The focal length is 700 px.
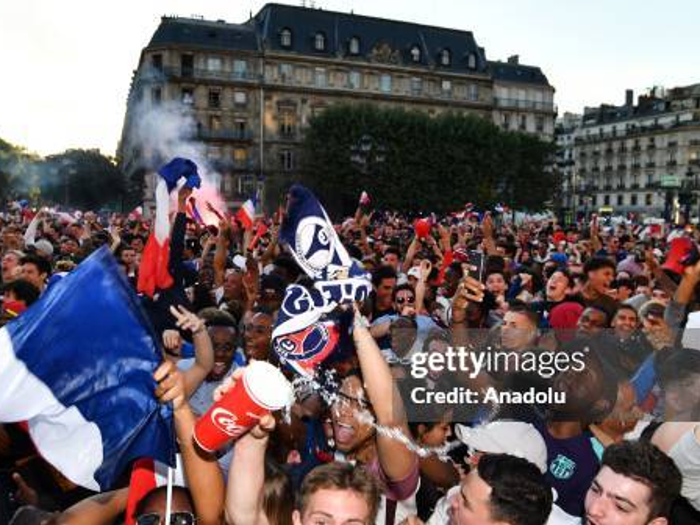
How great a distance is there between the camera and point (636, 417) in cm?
394

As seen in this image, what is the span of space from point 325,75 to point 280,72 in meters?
4.32

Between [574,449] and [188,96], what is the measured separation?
187 ft

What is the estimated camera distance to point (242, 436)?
92.3 inches

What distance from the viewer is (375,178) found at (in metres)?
50.4

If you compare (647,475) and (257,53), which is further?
(257,53)

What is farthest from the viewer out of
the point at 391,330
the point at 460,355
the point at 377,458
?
the point at 391,330

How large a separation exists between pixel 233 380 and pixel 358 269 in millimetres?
2306

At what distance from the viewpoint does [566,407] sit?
379 cm

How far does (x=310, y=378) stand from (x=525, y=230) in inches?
833

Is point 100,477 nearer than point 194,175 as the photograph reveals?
Yes

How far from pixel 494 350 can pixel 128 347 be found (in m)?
2.89

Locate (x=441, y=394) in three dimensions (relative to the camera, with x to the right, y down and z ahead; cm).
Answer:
(53, 77, 410)

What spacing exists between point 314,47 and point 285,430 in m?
61.7

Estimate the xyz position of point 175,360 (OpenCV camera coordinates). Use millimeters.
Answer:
(-1294, 725, 5126)

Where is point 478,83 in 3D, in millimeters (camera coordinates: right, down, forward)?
(12737, -17765, 70662)

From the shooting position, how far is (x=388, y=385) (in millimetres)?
3057

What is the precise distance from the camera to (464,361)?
485 cm

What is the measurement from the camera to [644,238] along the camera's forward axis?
20333mm

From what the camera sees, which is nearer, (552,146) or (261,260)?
(261,260)

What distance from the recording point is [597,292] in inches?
294

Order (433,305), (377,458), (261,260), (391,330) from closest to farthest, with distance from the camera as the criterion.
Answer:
(377,458) → (391,330) → (433,305) → (261,260)

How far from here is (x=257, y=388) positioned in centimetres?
207
